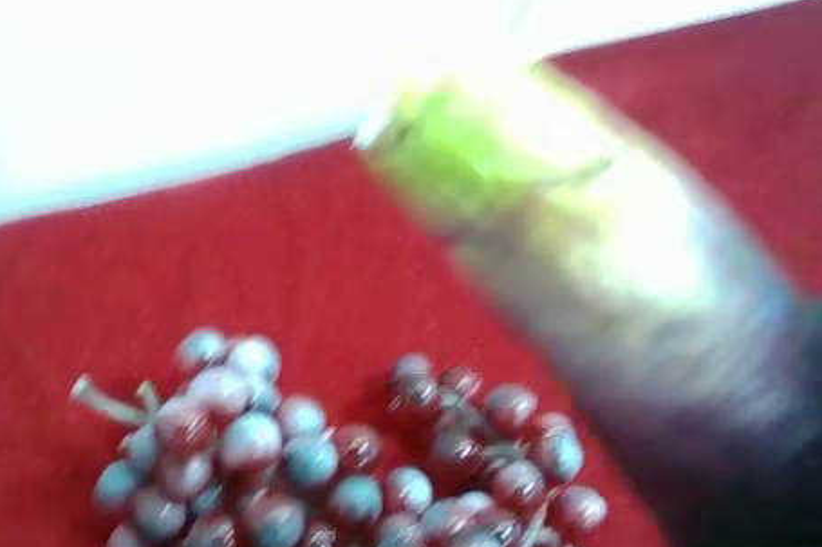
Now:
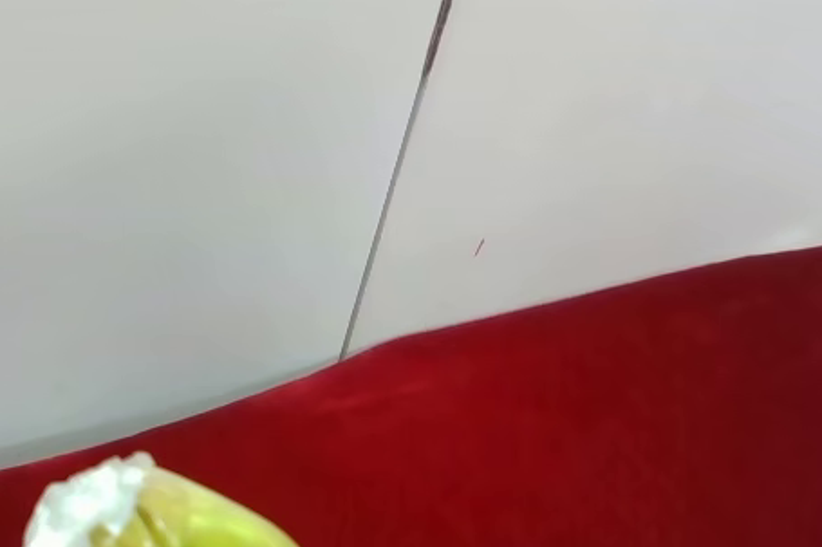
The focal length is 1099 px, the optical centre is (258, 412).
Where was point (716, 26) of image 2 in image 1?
out of view
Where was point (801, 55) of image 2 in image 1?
out of view
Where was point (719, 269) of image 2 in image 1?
out of view
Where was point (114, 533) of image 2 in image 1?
moved
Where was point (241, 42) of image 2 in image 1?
out of view
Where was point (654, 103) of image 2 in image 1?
out of view
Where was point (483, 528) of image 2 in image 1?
hidden
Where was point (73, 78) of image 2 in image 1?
out of view
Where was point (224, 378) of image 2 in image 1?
[367, 101]
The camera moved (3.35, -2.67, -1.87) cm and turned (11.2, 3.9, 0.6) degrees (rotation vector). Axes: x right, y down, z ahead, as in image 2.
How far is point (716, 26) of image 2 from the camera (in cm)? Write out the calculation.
In image 1: out of view, so can't triangulate
Estimated depth: about 58.8 cm
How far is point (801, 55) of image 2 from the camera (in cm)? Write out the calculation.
In image 1: out of view, so can't triangulate
Estimated depth: about 63.8 cm
